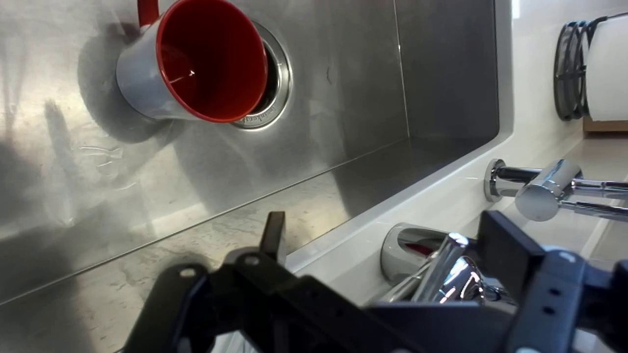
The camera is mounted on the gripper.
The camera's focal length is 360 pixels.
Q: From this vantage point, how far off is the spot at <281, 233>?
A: The z-distance from the camera to the spot at <281, 233> is 137 millimeters.
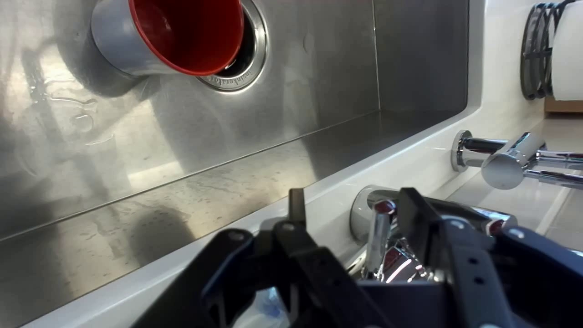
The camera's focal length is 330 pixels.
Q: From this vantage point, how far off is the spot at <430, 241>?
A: The z-distance from the camera to the spot at <430, 241> is 133 millimeters.
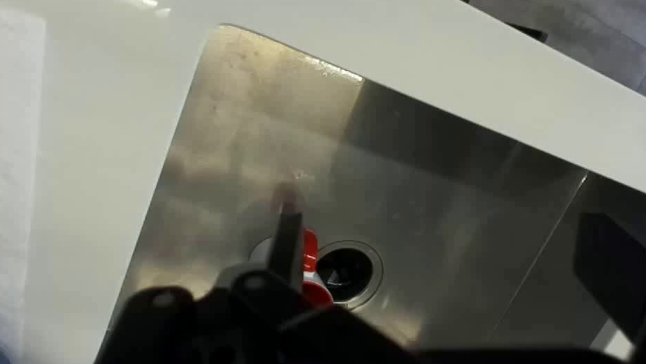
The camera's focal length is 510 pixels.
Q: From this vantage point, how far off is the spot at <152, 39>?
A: The z-distance from the camera to the spot at <152, 39> is 358 millimeters.
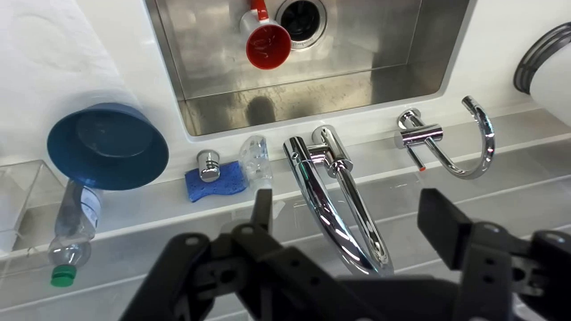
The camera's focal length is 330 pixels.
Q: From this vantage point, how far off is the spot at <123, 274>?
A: The z-distance from the camera to the spot at <123, 274> is 583 millimeters.
